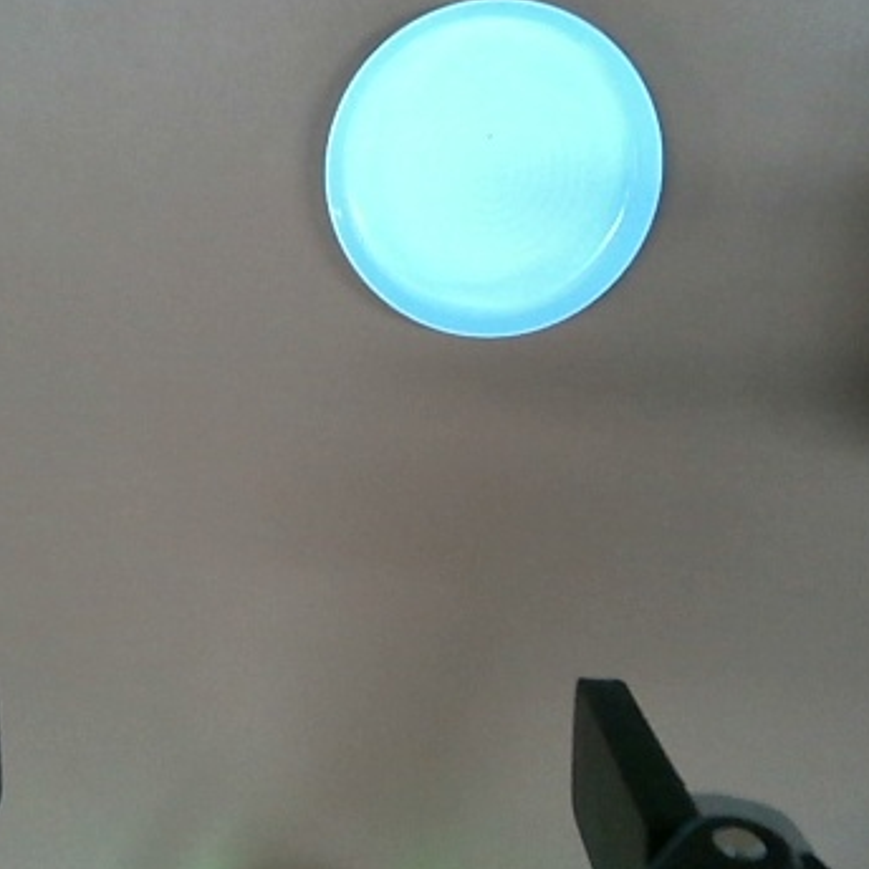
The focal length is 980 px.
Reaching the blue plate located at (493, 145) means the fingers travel 3.6 inches to the right, 5.9 inches up and 15.7 inches forward.
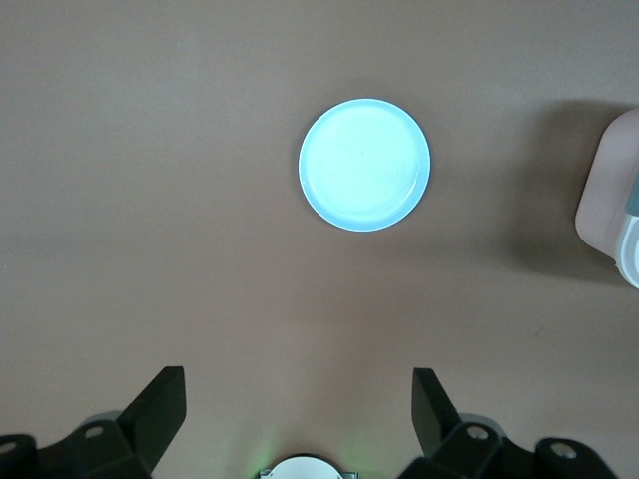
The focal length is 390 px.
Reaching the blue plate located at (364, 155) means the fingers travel 2.8 inches to the right, 6.1 inches up and 15.9 inches forward.
